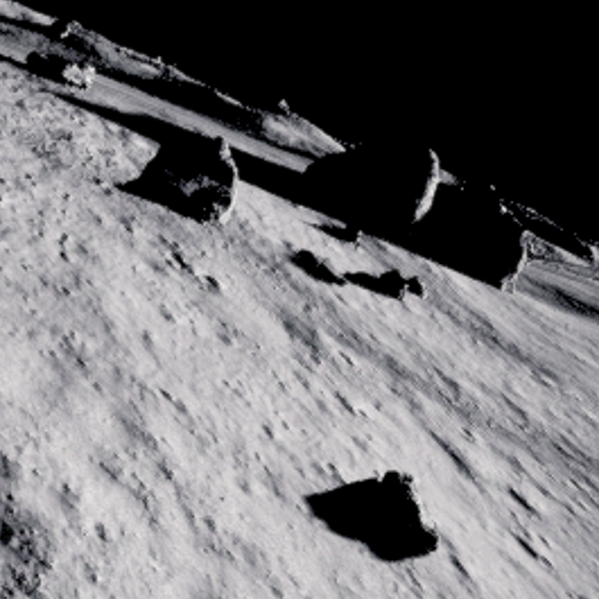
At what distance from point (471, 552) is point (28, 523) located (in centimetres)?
881

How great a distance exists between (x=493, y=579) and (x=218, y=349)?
8.19 meters

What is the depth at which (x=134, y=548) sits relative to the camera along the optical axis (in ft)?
33.4

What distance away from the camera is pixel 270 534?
11931 mm

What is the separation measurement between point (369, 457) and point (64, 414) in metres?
7.02

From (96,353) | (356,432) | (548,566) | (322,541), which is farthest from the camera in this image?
(356,432)

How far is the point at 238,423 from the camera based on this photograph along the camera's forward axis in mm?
14928

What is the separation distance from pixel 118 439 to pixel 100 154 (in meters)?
18.8

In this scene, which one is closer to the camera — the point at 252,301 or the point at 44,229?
the point at 44,229

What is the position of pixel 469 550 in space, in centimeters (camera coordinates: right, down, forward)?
(357, 524, 1470)

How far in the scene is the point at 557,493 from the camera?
20.6 m

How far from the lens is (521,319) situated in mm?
48917

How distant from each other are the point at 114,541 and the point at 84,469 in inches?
58.0

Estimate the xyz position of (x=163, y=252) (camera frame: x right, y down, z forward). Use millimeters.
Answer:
(-3808, -1388, 22532)

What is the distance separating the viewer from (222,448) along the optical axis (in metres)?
13.7

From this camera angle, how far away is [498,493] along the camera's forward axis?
1844 cm

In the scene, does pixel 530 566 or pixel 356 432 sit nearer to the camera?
pixel 530 566

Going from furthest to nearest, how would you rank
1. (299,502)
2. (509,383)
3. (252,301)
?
(509,383), (252,301), (299,502)

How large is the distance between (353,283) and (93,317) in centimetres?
1812

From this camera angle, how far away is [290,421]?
16.3 metres

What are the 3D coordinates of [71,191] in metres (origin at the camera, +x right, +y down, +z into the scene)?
(-6.58, -3.24, 23.30)

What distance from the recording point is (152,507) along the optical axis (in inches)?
439
